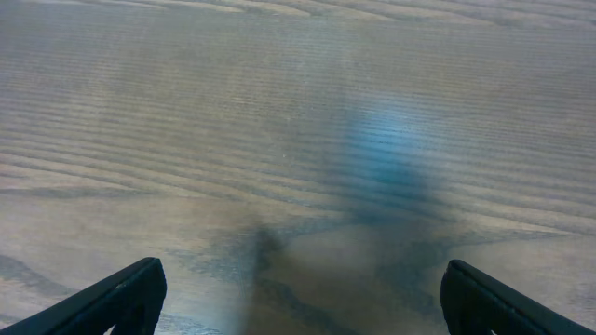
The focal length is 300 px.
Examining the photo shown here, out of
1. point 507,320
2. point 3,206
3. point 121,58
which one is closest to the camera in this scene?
point 507,320

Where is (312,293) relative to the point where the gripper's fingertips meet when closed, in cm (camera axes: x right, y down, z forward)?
(0.8, 3.5, 7.0)

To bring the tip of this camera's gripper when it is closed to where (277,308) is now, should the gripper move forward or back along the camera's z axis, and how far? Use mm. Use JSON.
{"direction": "forward", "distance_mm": 67}

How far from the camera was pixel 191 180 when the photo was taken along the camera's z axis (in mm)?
199

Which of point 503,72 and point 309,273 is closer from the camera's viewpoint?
point 309,273

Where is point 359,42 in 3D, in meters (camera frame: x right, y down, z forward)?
(0.050, -0.104, 0.250)

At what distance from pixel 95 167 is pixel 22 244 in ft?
0.20

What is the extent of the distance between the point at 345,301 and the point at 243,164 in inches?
4.15

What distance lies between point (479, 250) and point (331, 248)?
0.09 meters

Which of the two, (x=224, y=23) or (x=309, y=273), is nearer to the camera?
(x=309, y=273)

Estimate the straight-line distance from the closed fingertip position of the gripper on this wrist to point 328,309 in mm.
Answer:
80

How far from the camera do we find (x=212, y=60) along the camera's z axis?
0.809 ft

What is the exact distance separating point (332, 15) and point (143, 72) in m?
0.17

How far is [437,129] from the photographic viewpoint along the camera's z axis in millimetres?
209

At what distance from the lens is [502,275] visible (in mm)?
166

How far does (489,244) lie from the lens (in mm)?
174

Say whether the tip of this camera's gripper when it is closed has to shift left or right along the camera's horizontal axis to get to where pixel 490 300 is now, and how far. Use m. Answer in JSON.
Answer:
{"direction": "right", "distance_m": 0.046}

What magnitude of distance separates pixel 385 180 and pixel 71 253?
0.646ft

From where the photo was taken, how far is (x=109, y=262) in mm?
177

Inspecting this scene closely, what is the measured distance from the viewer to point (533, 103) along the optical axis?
0.22 meters

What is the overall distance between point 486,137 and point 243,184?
167 mm

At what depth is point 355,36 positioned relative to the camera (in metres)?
0.25

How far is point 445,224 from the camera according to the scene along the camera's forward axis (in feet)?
0.59

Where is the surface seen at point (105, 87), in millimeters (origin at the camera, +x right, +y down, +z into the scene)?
(-154, -64, 237)

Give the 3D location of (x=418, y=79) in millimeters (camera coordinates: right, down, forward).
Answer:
(91, -68, 230)

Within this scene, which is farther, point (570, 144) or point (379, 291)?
point (570, 144)

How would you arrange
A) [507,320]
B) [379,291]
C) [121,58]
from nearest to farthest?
[507,320] → [379,291] → [121,58]
